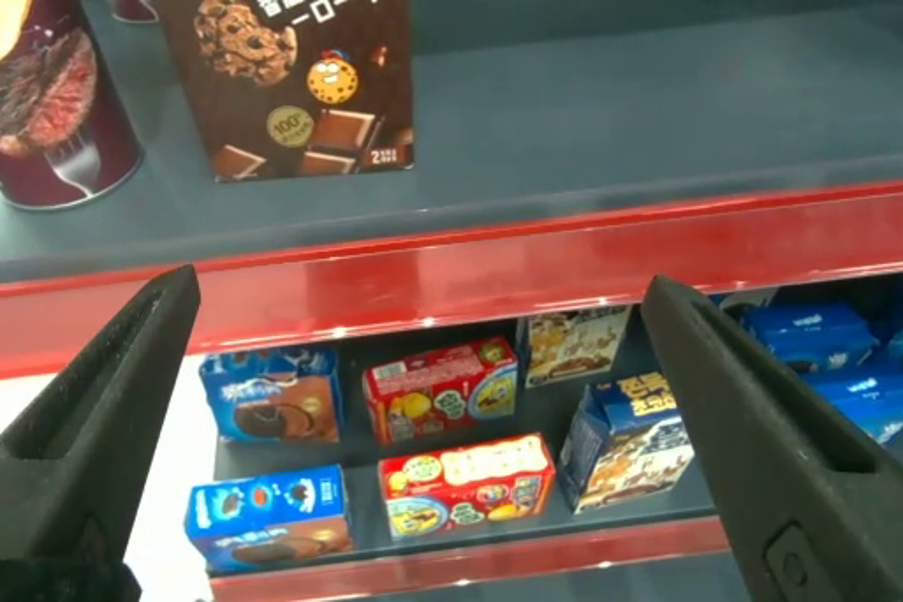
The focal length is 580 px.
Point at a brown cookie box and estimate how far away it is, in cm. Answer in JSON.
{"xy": [291, 124], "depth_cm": 23.0}
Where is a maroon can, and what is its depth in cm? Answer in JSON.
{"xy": [6, 55], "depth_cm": 20.3}
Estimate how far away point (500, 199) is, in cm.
23.9
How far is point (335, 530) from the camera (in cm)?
48.5
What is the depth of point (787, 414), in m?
0.09
